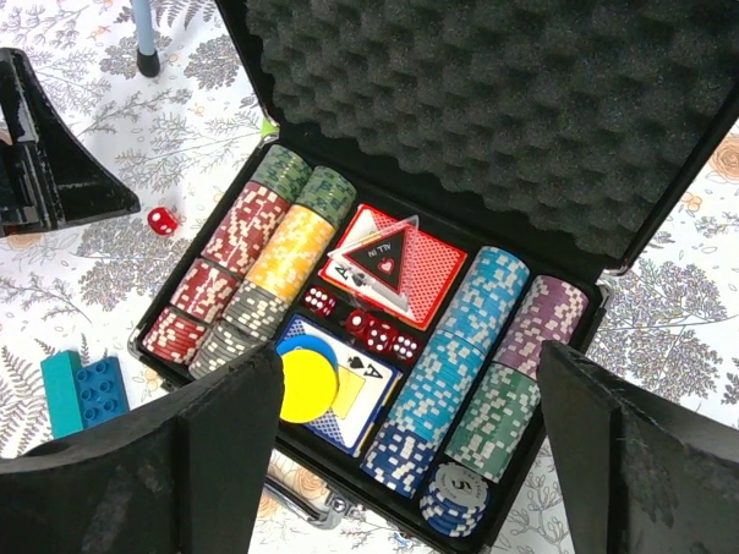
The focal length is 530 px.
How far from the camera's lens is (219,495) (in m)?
0.10

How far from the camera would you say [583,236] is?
34.0 centimetres

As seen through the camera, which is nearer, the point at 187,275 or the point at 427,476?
the point at 427,476

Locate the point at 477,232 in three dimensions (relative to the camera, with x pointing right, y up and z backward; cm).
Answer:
(7.9, 3.2, -37.9)

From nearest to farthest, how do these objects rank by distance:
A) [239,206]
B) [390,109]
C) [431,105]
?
1. [431,105]
2. [390,109]
3. [239,206]

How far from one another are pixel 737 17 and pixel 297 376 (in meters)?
0.31

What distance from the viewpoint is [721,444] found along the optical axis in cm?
7.0

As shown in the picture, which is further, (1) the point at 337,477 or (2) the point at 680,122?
(1) the point at 337,477

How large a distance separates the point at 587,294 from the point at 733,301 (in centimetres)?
11.5

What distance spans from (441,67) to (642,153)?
117mm

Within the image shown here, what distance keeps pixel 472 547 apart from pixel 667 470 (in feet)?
0.93

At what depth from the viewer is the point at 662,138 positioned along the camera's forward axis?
24.2 cm

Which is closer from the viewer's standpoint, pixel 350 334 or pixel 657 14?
pixel 657 14

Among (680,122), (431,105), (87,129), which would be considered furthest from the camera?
(87,129)

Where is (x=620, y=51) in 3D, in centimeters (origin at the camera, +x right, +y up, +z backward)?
(10.9, 9.7, -22.1)

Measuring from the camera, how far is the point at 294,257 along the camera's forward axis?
1.288 ft

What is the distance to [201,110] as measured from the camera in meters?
0.51

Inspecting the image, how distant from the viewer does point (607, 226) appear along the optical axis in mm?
317

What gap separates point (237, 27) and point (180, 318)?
205mm

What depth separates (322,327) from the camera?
392 millimetres

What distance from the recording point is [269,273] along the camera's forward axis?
1.276 ft

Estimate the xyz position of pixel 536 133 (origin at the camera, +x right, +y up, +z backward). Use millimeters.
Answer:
(93, 79, -287)

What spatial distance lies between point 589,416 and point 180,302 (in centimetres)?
34.4
